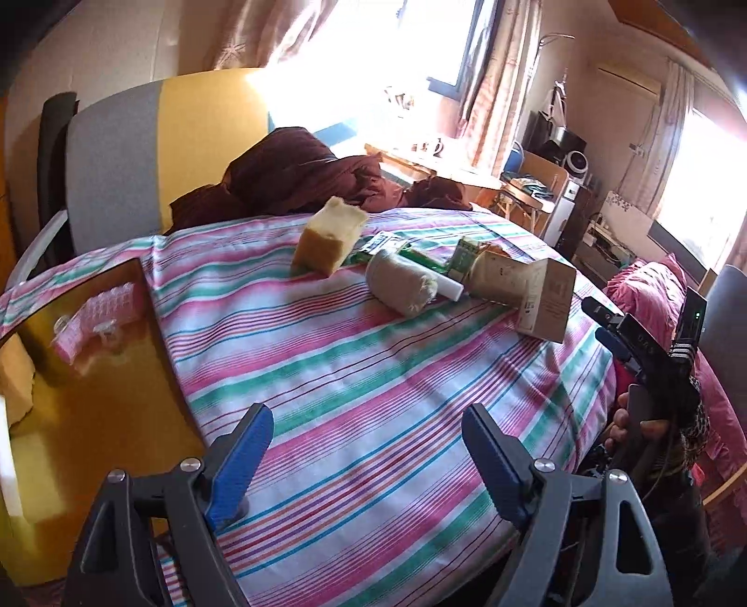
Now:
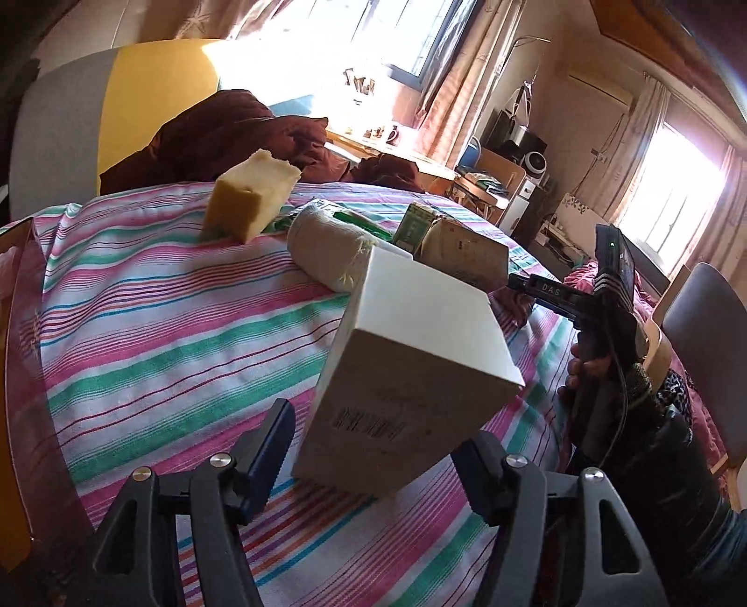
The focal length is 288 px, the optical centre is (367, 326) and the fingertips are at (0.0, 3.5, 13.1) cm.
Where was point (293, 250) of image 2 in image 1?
[370, 285]
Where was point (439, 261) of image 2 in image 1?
[484, 284]
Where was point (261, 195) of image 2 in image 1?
[342, 241]
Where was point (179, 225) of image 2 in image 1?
[272, 261]
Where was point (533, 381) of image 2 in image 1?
[557, 382]
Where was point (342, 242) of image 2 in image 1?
[409, 280]
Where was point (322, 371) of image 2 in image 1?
[400, 376]
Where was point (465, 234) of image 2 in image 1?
[505, 262]
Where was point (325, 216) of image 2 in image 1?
[394, 259]
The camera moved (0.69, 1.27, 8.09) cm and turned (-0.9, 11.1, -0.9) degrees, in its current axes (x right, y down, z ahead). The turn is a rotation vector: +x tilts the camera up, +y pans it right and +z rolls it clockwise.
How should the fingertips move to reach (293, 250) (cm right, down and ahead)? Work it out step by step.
Same point in image 1: (370, 285)
Lens distortion: too large to triangulate
Estimated depth: about 24.0 cm
Right of the camera: about -6.5 cm
Down from the camera: about -6.6 cm
From the fingertips = (right, down, depth) - fingertips = (-6.5, -6.6, 24.0) - (0.0, 3.5, 13.1) = (-6.5, -10.1, 10.9) cm
If I closed now, would that point be between the fingertips? no
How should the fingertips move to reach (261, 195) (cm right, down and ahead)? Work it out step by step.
Same point in image 1: (342, 241)
Lens distortion: too large to triangulate
Estimated depth: about 22.4 cm
Right of the camera: about -9.4 cm
Down from the camera: about -11.7 cm
From the fingertips = (right, down, depth) - fingertips = (-9.4, -11.7, 22.4) - (0.0, 3.5, 13.1) = (-9.4, -15.2, 9.3) cm
If I closed now, would that point be between the fingertips? no
